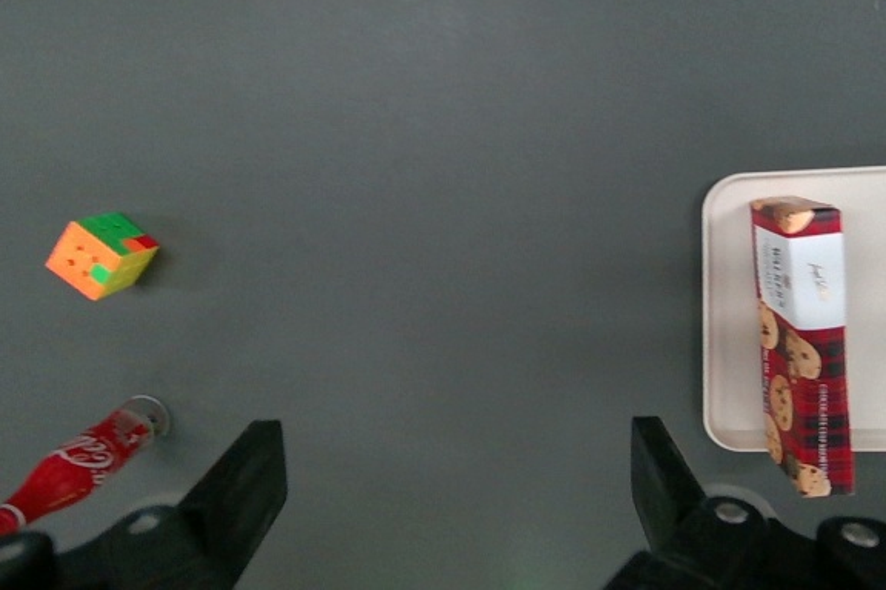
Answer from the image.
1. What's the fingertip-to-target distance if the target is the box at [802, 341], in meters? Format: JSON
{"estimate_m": 0.39}
